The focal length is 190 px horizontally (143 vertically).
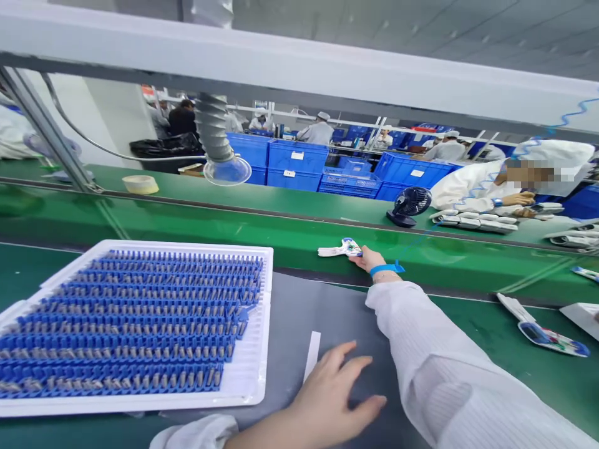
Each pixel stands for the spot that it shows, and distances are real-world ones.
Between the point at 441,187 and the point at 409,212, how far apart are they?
1.885 ft

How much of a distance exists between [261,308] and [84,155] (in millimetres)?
1886

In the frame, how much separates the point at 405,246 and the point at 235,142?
1.905 metres

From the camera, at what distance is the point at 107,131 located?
1587mm

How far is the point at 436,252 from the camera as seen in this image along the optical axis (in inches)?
53.01

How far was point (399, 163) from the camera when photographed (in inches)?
75.85

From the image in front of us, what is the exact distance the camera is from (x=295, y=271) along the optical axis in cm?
49.5

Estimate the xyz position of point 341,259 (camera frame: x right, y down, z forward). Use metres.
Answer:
(0.120, 0.138, 0.566)

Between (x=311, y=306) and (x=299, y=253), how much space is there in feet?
0.657

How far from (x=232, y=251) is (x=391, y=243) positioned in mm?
823

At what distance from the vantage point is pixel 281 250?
57.4 cm

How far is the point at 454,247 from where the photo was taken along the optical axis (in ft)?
4.379

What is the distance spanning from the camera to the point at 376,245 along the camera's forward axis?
3.070ft

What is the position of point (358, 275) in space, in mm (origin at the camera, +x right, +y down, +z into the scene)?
(153, 177, 512)

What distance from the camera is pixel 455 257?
1.272 meters

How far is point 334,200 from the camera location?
42.36 inches

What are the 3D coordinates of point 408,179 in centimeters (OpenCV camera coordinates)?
(111.4, -60.6, 203.0)
